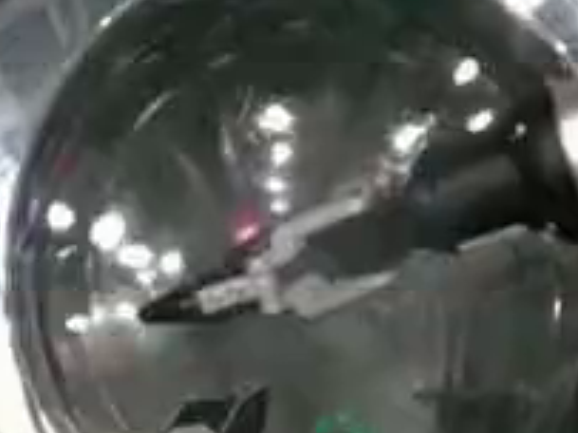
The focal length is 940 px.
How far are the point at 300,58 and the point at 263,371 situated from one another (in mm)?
211

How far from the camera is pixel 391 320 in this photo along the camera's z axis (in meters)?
0.624

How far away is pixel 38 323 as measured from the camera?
564 mm

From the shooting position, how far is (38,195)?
0.577m

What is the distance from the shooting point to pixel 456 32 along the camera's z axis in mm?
664

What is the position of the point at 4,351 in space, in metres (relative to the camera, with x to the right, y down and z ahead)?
(-0.156, 0.075, 0.551)

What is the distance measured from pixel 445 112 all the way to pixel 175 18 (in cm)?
19.8

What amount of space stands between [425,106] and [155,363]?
0.829 feet

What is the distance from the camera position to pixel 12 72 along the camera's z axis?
23.12 inches

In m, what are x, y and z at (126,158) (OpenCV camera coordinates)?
(-0.099, -0.037, 0.608)

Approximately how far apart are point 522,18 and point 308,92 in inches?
6.44

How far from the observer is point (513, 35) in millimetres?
659

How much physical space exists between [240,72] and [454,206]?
312 mm

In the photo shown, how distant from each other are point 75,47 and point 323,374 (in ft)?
0.841

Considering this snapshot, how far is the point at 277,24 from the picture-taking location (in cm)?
64.3

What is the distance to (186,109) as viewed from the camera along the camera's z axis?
24.45 inches

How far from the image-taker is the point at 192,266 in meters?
0.606

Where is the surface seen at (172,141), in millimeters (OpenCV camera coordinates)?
(-72, -49, 617)
